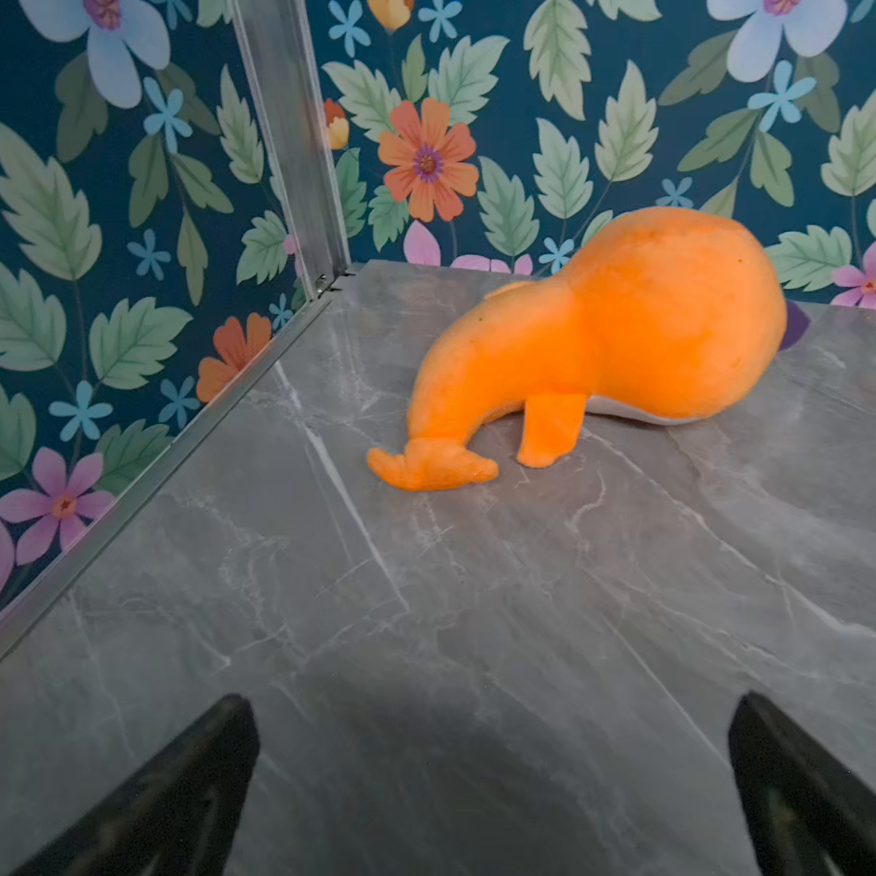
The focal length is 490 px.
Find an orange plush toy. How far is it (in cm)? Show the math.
Position in the image: (644, 336)
Edges: (413, 393), (778, 281)
Apparent span = √((778 - 413)² + (393 - 281)²) = 382 px
Actual span ≈ 18.6 cm
Distance = focal length · actual span / apparent span = 490 · 18.6 / 382 = 23.9 cm
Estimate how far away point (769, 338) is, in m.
0.236
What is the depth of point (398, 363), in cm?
33.6
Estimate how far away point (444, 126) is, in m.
0.396
